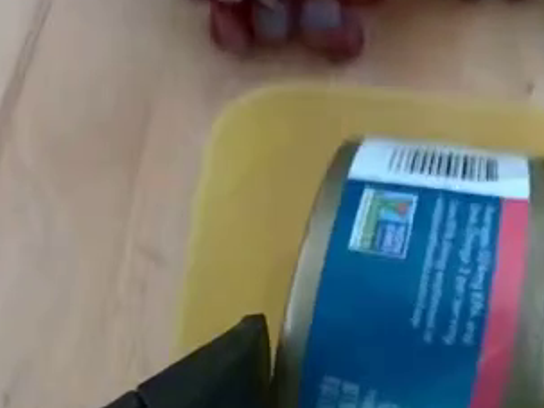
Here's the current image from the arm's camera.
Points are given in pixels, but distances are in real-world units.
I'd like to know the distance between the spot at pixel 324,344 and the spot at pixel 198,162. ~118 millimetres
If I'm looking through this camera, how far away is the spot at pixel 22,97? ~219 millimetres
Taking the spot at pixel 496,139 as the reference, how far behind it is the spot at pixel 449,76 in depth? ~77 millimetres
